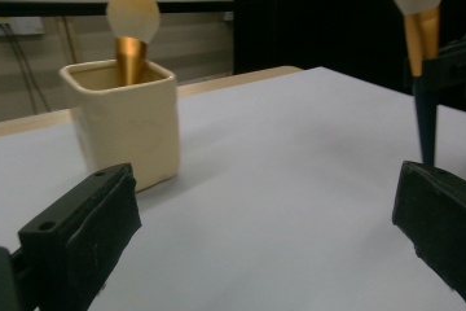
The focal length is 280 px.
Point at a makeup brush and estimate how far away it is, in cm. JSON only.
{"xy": [132, 14], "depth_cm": 25.4}
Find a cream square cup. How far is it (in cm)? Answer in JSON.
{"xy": [124, 115], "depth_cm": 22.5}
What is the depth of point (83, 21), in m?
1.273
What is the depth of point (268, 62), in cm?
157.4
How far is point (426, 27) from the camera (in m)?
0.200
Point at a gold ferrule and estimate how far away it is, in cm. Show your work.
Pixel: (131, 47)
Opposite edges: (117, 60), (144, 60)
Size in pixels = 144 - 117 = 27 px
Physical size ≈ 2.4 cm
Distance = focal length * physical size / size in pixels = 280 * 2.4 / 27 = 24.9 cm
